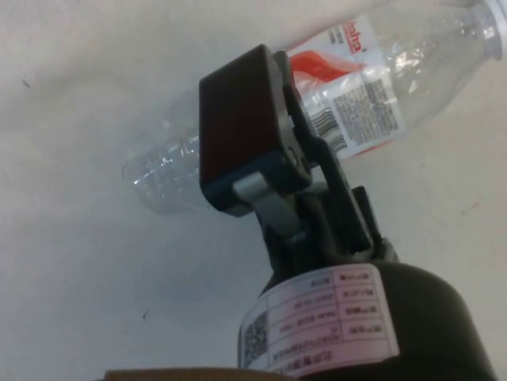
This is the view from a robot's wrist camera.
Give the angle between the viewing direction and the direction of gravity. 41°.
